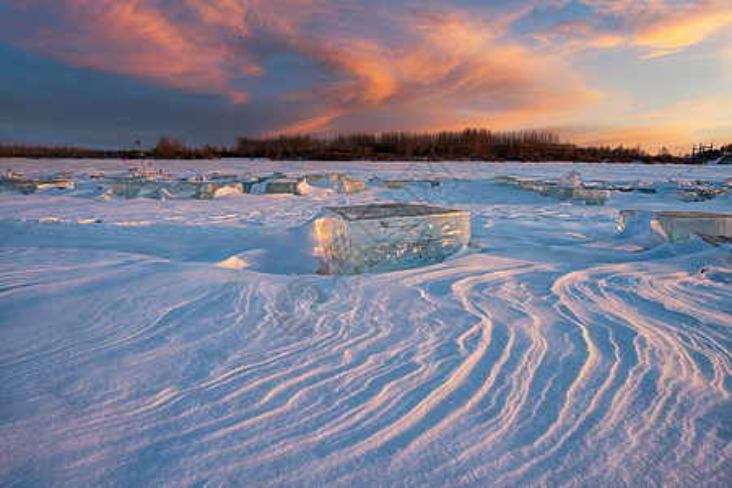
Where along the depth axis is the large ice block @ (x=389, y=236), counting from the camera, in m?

4.28 m

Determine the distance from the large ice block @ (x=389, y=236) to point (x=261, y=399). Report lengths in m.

2.40 m

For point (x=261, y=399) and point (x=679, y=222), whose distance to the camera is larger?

point (x=679, y=222)

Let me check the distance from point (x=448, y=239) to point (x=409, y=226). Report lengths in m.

0.49 m

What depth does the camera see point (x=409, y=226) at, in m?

4.32 m

